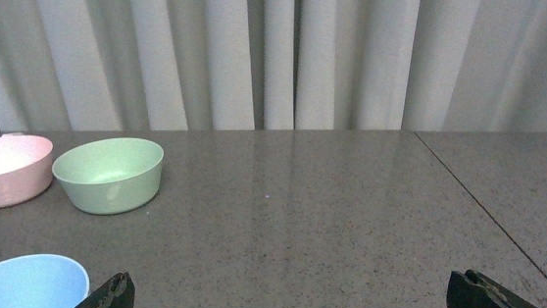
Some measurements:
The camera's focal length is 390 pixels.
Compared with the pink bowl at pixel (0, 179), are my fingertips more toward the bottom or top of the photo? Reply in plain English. The fingertips are closer to the bottom edge than the pink bowl at pixel (0, 179).
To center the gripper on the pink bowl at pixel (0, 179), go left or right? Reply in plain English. With the gripper as reference, the pink bowl sits to the left.
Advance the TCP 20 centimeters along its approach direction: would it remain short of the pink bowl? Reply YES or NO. YES
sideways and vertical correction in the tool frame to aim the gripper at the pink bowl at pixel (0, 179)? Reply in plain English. In the gripper's own frame, pointing the fingers straight at the pink bowl at pixel (0, 179) calls for a shift of 26.9 centimeters to the left and 12.1 centimeters down.
